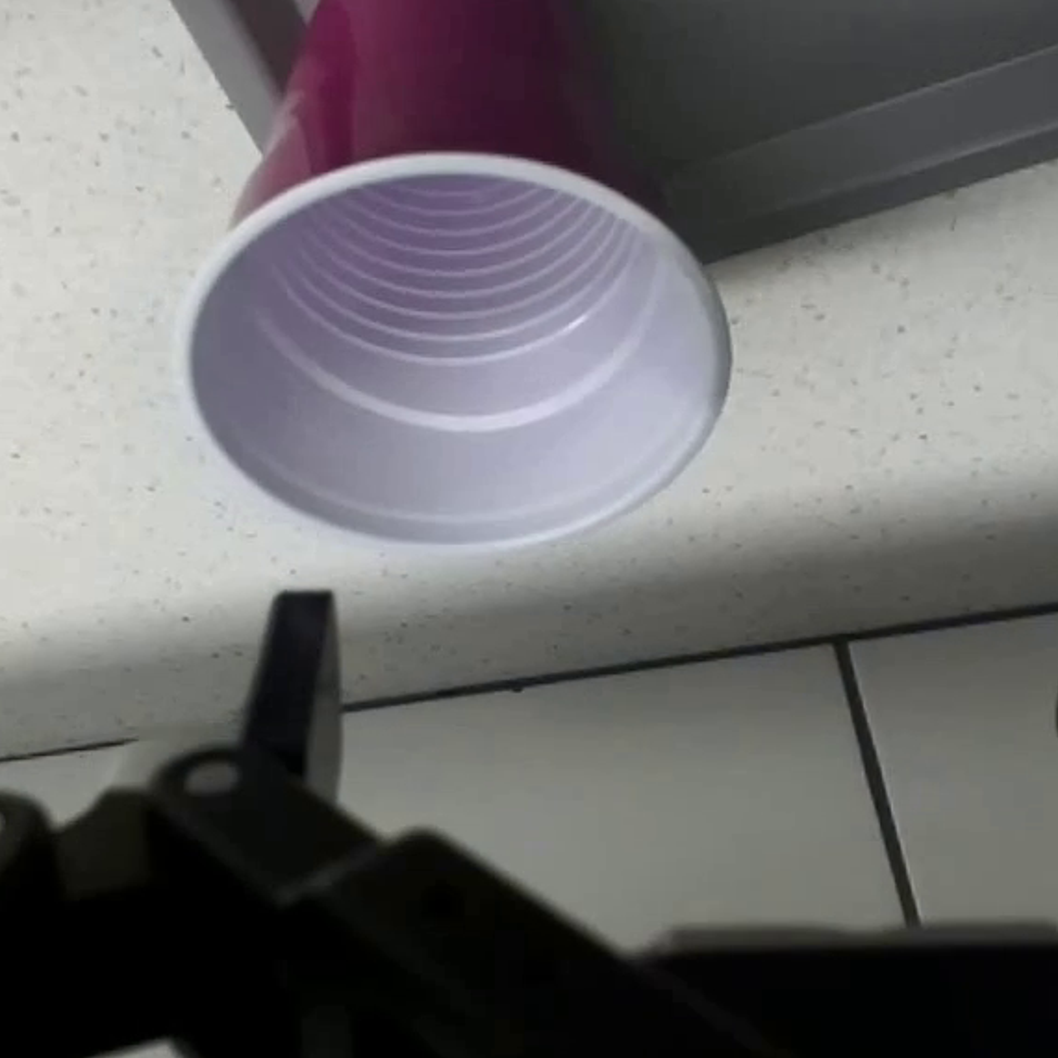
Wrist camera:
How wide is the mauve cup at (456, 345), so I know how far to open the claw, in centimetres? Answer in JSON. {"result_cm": 8}
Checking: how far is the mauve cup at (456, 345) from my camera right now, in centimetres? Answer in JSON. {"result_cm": 28}
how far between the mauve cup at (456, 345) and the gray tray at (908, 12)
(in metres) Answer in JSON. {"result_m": 0.14}
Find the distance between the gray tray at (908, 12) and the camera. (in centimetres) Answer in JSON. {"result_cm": 31}
